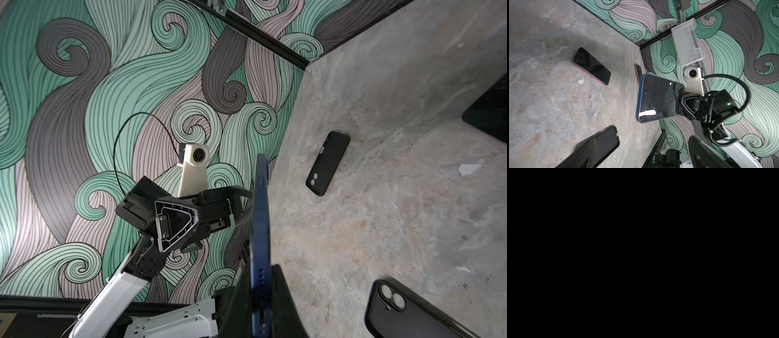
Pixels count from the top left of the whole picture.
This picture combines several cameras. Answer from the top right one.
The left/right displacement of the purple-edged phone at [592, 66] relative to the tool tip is 0.18 m left.
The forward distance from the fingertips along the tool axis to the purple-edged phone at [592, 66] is 0.29 m.
